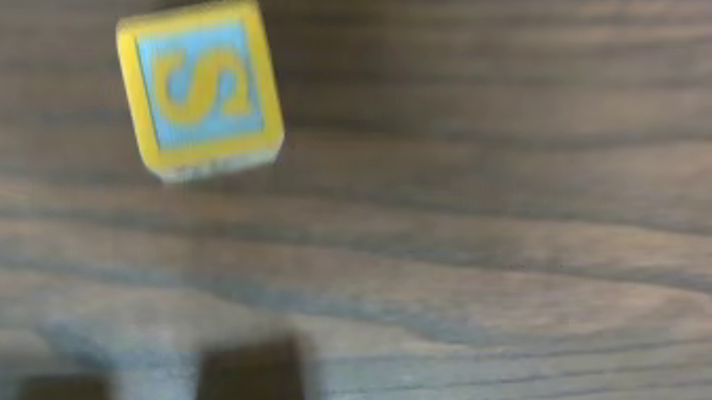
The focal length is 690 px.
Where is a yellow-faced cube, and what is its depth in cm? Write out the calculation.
Pixel: (194, 49)
Edges: (131, 104), (271, 76)
Span in the image = √((271 − 131)² + (104 − 76)²) = 143 px
Real span ≈ 2.9 cm
Distance from the camera = focal length × real span / span in the image = 690 × 2.9 / 143 = 14.0 cm
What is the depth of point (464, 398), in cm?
18.2
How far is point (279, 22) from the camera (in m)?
0.17
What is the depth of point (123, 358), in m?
0.17
